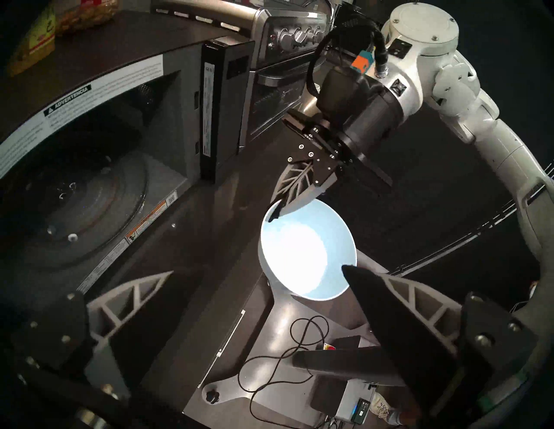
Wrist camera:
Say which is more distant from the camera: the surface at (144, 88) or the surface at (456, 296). The surface at (456, 296) is deeper.
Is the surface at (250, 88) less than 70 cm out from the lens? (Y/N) Y
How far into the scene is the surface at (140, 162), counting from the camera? It's roughly 41.8 cm from the lens.
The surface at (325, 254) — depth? Approximately 26.4 cm.
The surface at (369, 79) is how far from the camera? Depth: 17.6 cm.
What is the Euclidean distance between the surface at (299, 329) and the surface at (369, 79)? 118.1 cm
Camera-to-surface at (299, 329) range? 108.8 cm, roughly.
